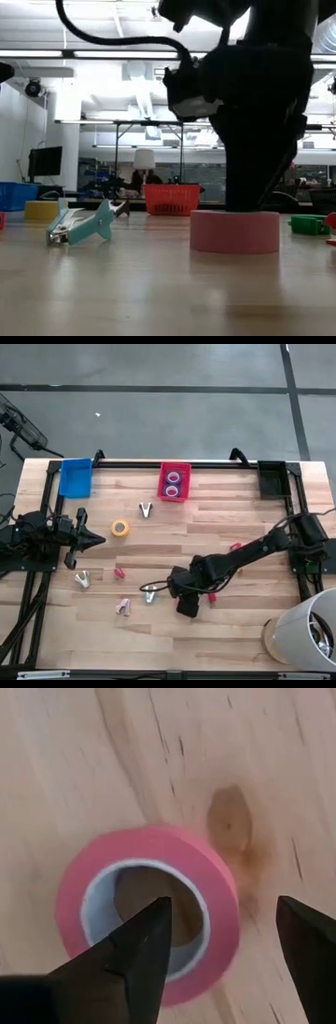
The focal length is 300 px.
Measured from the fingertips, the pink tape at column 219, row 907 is 0.4 in away.
